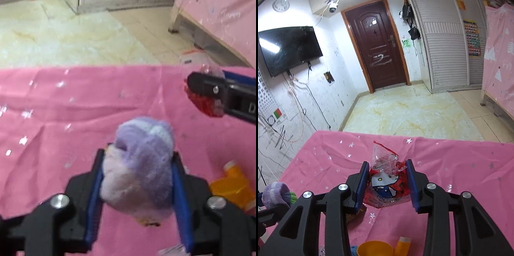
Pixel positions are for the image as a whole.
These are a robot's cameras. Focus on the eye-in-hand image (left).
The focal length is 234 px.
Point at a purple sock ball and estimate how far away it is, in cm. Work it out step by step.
Position in the image: (140, 168)
Endpoints: (102, 169), (172, 172)
Size in pixels = √((172 − 102)² + (172 − 169)²) = 70 px
Actual size ≈ 3.0 cm
Distance = focal length × actual size / size in pixels = 234 × 3.0 / 70 = 10.0 cm
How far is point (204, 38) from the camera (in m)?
1.88
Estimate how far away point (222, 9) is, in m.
1.52
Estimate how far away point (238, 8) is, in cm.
141.5
